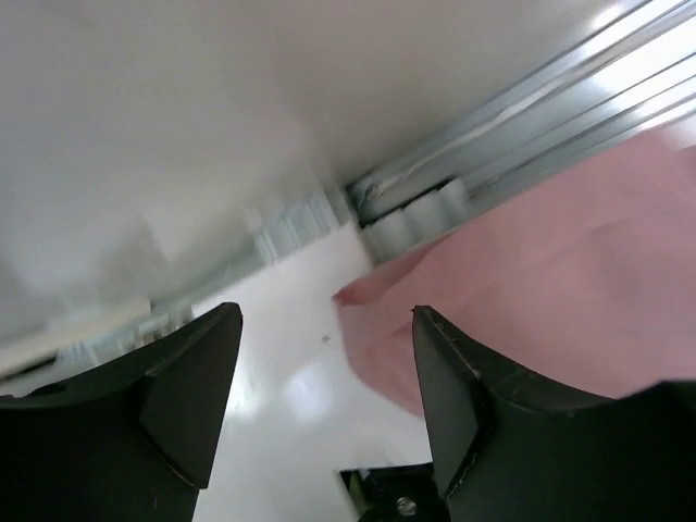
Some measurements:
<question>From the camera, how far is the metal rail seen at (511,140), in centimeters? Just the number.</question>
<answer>25.9</answer>
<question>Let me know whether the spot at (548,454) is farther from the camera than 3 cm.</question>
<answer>yes</answer>
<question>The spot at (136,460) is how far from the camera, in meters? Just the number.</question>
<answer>0.078</answer>
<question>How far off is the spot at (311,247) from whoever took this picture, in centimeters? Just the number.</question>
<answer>33.2</answer>
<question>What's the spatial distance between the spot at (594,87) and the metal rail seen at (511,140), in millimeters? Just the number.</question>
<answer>49</answer>
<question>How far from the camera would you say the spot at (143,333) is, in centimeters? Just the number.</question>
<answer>47.2</answer>
